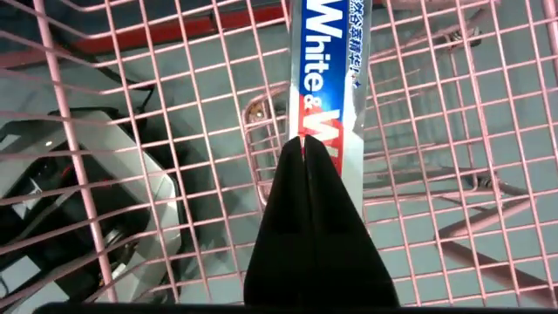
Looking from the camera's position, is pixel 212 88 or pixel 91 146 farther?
pixel 212 88

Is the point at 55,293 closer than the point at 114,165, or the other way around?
the point at 114,165

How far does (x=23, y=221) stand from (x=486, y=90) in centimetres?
126.0

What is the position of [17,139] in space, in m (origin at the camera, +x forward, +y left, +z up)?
(0.696, 0.620, 0.044)

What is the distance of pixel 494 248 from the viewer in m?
0.747

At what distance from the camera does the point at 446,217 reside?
2.534 ft

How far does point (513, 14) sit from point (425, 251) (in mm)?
670

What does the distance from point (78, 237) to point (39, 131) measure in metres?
0.273

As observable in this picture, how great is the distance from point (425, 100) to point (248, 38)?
523mm

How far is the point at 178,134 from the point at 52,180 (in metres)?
0.326

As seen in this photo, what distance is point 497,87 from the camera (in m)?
0.772

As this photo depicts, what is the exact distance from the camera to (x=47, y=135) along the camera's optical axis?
66.2 cm

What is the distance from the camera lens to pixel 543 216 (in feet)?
2.420

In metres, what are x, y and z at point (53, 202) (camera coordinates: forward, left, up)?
(0.701, 0.538, -0.111)

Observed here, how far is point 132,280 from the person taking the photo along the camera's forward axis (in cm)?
64.5

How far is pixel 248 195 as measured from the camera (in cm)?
82.6

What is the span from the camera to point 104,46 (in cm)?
81.7

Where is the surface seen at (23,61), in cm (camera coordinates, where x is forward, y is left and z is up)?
(84.6, 73.4, 28.3)

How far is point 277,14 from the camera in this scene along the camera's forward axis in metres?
0.728

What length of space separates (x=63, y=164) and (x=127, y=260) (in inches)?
11.10

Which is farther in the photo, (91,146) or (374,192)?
(374,192)
